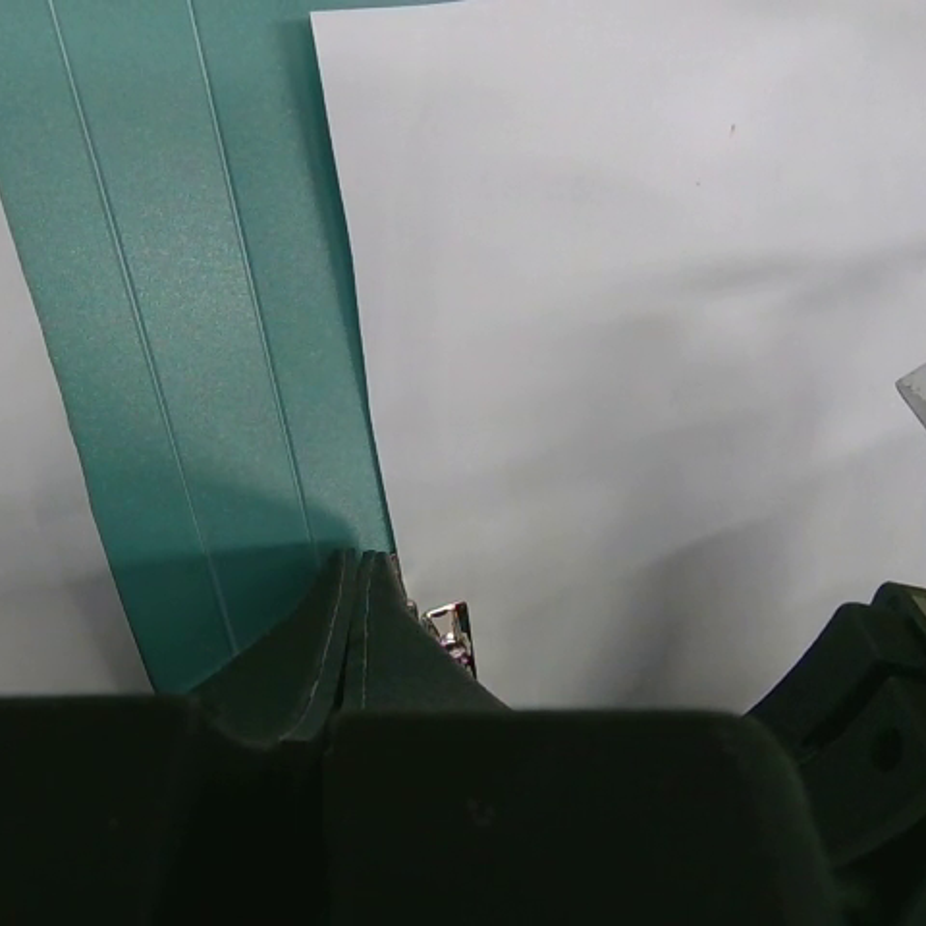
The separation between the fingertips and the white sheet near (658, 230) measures 100 millimetres.
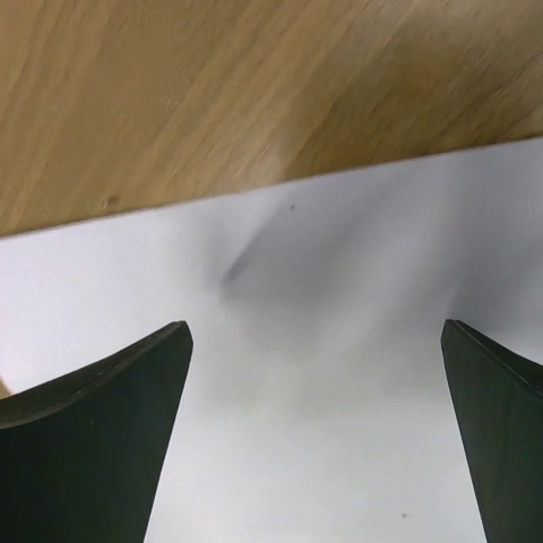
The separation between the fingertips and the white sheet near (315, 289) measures 16 millimetres.
